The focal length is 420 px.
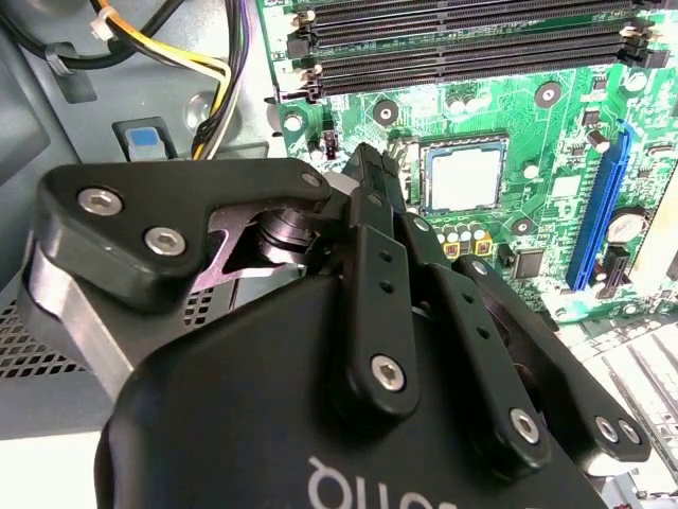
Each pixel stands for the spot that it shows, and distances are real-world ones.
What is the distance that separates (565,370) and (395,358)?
0.05m

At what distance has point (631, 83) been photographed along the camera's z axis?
19.0 centimetres

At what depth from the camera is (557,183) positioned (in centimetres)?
22.2

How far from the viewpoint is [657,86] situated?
0.19m

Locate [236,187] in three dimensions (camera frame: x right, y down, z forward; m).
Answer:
(-0.024, -0.016, 0.100)

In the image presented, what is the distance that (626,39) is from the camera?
6.73 inches

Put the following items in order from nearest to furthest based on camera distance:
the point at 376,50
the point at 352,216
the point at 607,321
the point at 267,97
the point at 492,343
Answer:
the point at 492,343 → the point at 352,216 → the point at 376,50 → the point at 267,97 → the point at 607,321

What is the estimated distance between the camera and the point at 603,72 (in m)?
0.19

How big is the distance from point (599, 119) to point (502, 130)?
4.7cm

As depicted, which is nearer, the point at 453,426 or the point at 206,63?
the point at 453,426

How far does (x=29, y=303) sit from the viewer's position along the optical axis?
7.8 centimetres

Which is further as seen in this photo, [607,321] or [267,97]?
[607,321]

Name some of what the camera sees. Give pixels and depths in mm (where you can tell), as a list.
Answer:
- wires [213,74]
- cpu [463,175]: 211 mm
- board [413,111]: 196 mm

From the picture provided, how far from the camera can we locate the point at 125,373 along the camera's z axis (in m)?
0.07

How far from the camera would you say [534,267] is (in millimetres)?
257

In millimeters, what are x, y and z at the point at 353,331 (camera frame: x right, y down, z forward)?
(3, 14, 75)

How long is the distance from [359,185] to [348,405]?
93mm
